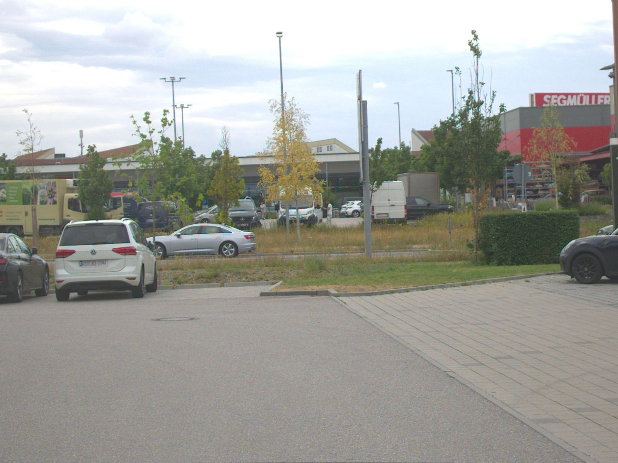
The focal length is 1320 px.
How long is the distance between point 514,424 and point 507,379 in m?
2.72

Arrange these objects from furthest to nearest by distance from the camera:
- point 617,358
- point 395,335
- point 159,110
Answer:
point 159,110 → point 395,335 → point 617,358

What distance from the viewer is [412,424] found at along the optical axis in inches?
372

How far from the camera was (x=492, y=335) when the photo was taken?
640 inches

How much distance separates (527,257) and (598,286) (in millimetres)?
9810

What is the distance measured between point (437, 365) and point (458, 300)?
8.87 m

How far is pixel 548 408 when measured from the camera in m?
10.3

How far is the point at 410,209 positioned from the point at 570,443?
62.5 m

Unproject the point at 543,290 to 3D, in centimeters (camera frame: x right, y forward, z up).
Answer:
(431, 2429, -107)

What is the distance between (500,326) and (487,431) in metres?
8.20

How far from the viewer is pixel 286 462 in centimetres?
807

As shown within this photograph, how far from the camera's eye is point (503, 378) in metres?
12.1

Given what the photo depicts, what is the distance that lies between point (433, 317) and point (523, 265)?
1444cm

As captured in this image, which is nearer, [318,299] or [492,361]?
[492,361]

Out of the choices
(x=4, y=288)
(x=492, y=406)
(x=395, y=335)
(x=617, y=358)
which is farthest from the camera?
(x=4, y=288)

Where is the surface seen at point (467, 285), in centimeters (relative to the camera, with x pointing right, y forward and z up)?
(317, 2638, -106)

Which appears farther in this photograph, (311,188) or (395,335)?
(311,188)

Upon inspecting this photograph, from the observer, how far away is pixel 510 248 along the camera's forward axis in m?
34.9

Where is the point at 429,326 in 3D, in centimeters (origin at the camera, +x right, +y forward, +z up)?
(161, 1770, -126)

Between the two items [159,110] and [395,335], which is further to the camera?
[159,110]

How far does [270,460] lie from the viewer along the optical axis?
26.9 ft

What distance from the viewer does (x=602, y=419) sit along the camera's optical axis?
31.4 ft

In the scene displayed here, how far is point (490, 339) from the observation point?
15.8 metres
